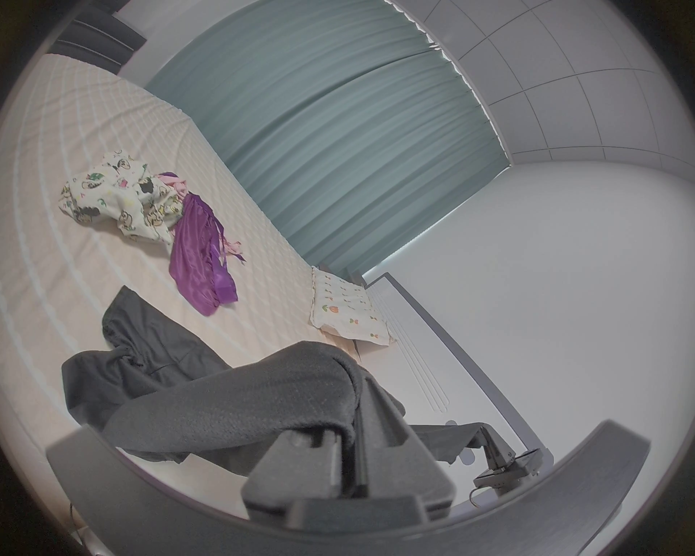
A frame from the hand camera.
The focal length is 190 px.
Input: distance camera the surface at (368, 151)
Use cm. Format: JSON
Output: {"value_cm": 145.2}
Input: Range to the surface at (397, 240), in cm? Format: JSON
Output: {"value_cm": 179.8}
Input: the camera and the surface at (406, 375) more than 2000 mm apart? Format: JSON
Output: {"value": false}
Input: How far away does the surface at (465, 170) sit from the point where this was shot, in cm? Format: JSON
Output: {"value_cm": 158.8}
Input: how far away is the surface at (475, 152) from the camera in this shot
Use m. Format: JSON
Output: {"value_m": 1.519}
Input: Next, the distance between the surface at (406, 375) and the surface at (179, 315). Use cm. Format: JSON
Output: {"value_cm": 78.1}
